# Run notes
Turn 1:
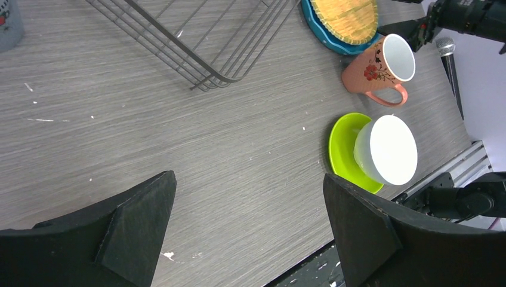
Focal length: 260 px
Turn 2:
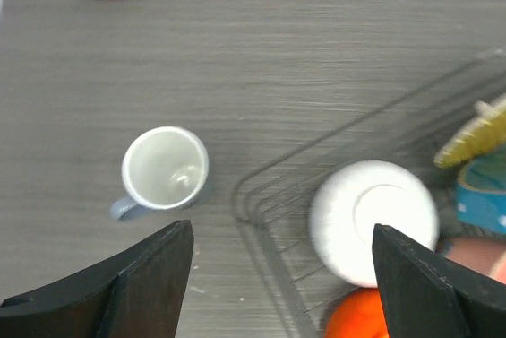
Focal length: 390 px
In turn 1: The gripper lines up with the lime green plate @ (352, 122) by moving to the right.
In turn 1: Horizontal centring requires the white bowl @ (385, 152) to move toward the left.
